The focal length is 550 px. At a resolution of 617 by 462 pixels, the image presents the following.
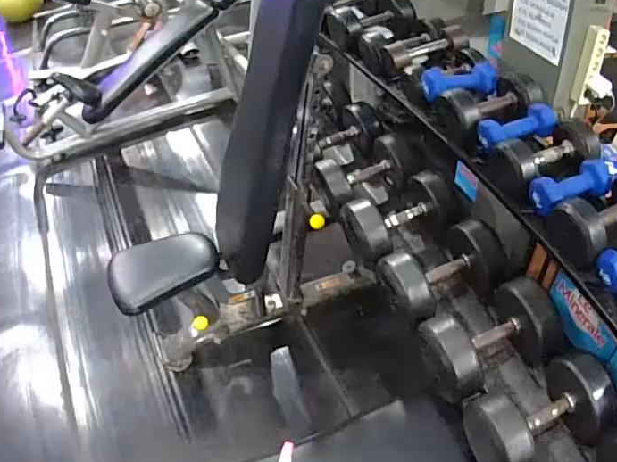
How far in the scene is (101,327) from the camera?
2.08m

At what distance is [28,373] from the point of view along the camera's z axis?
1.94 meters

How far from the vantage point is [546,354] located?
112.4cm

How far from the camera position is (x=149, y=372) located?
1.91 m

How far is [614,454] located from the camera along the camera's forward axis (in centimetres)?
89.1

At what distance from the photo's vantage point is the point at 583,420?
3.284 feet

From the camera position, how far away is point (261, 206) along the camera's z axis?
57.28 inches

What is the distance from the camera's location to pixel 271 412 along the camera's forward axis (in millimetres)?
1749
